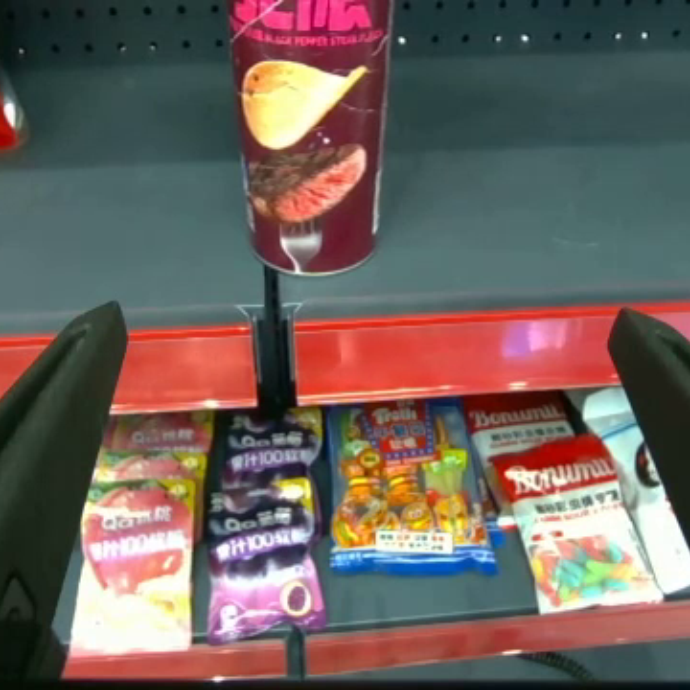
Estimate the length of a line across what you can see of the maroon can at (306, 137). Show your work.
Physical span: about 5.7 cm
Edges: (242, 137), (382, 137)
Span in pixels = 382 - 242 = 140 px
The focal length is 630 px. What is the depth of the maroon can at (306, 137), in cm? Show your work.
Distance from the camera = focal length * physical span / span in pixels = 630 * 5.7 / 140 = 25.6 cm
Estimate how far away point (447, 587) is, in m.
0.611
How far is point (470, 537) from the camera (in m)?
0.629
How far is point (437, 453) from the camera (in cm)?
68.6
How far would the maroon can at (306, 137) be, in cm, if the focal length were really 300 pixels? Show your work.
Distance from the camera = focal length * physical span / span in pixels = 300 * 5.7 / 140 = 12.2 cm
